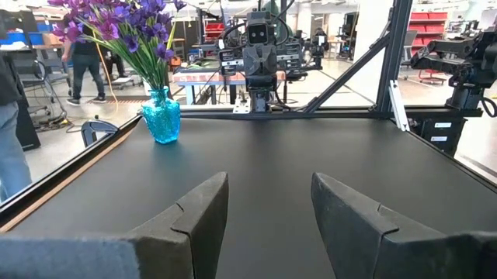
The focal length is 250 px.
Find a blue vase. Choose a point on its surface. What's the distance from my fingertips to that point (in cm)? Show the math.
Where the fingertips would meet: at (273, 186), depth ~ 11.0 cm
Blue vase: at (161, 108), depth ~ 58.1 cm
Forward = object depth - fingertip depth = 58.1 - 11.0 = 47.1 cm
Right of the fingertips ~ -21.6 cm
Down from the fingertips ~ -9.8 cm
Total distance = sqrt(forward**2 + right**2 + down**2) = sqrt(47.1**2 + (-21.6)**2 + (-9.8)**2) = 52.7 cm
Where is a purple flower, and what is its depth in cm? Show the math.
Pixel: (109, 31)
Edge pixels: (104, 22), (112, 39)
Size in pixels = sqrt((112 - 104)**2 + (39 - 22)**2) = 19 px
Physical size ~ 3.0 cm
Depth = focal length * physical size / size in pixels = 250 * 3.0 / 19 = 39.5 cm
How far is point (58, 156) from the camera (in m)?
2.838
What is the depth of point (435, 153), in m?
0.541
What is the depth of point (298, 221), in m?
0.355
